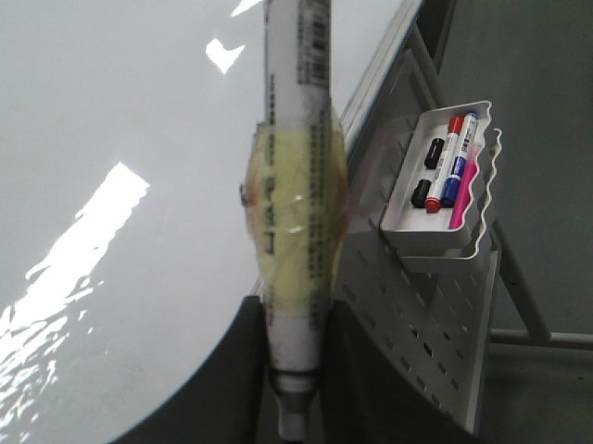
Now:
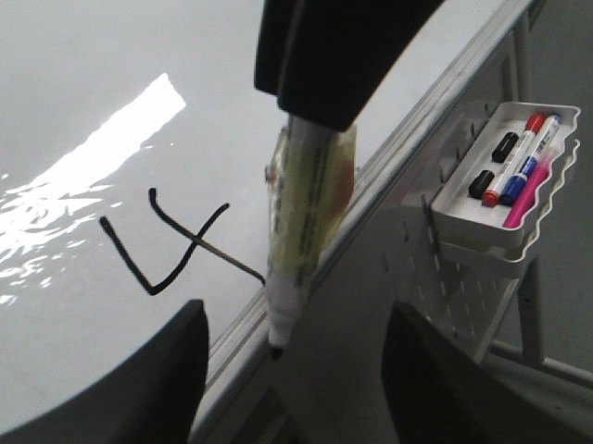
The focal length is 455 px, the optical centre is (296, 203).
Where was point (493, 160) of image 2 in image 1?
[427, 168]
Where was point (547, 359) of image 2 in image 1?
[553, 334]
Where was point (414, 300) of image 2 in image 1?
[393, 319]
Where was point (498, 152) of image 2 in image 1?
[429, 159]
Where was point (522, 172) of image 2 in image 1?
[454, 173]
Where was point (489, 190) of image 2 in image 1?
[429, 197]
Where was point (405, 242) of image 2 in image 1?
[365, 268]
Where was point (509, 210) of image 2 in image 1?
[451, 211]
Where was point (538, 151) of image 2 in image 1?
[464, 149]
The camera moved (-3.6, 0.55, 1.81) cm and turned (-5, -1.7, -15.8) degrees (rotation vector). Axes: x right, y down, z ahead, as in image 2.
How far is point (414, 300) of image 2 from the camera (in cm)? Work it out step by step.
Match in image 1: (393, 319)
Lens distortion: small
With the camera's turn undone = (393, 319) rotated by (5, 1.7, 15.8) degrees = (375, 302)
Disparity in x = 375 − 414 = -39 px
Pixels from centre = 375 − 296 = 79 px
Depth = (focal length × move right − pixels from centre × move ahead) ÷ disparity = (455 × (-3.6) − 79 × 1.81) ÷ (-39) = (-1638 − 142.99) ÷ (-39) = -1780.99 ÷ (-39) = 45.7 cm
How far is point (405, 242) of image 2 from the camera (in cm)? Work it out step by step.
Match in image 1: (365, 268)
Lens distortion: small
With the camera's turn undone = (365, 268) rotated by (5, 1.7, 15.8) degrees = (363, 247)
Disparity in x = 363 − 405 = -42 px
Pixels from centre = 363 − 296 = 67 px
Depth = (focal length × move right − pixels from centre × move ahead) ÷ disparity = (455 × (-3.6) − 67 × 1.81) ÷ (-42) = (-1638 − 121.27) ÷ (-42) = -1759.27 ÷ (-42) = 41.9 cm
